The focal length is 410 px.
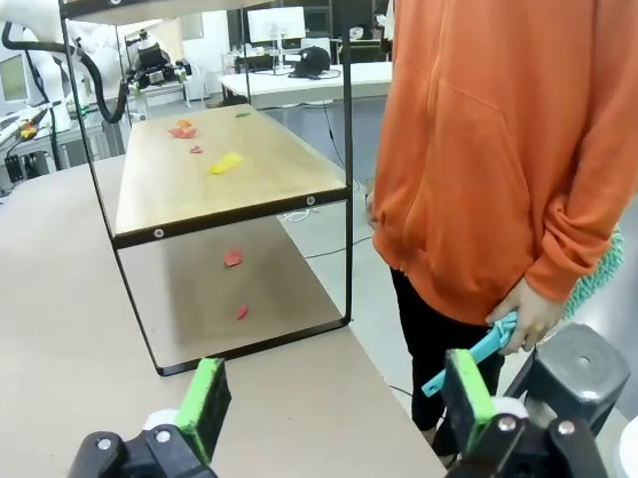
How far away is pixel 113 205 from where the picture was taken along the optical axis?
0.732m

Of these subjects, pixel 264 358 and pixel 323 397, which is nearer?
pixel 323 397

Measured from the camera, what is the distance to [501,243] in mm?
520

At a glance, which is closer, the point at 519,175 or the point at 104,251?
the point at 519,175

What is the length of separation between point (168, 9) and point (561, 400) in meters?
1.105

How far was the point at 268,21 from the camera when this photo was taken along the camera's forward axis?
4.829m

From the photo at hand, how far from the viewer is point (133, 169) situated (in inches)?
16.45

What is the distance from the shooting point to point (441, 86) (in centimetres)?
50.0

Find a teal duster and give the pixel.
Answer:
[483, 351]

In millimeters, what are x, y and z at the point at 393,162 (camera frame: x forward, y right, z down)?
(643, 119, -121)

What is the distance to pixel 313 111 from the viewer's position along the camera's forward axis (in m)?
3.938

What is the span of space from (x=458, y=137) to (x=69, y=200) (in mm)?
767

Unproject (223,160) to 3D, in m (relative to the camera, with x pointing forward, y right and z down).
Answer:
(0.422, -0.100, -0.083)

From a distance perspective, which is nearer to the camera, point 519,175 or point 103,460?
point 103,460

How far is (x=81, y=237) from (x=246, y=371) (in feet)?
1.438

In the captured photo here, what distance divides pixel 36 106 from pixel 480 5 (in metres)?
3.145

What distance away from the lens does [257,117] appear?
58.0 cm

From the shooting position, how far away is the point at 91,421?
321 mm
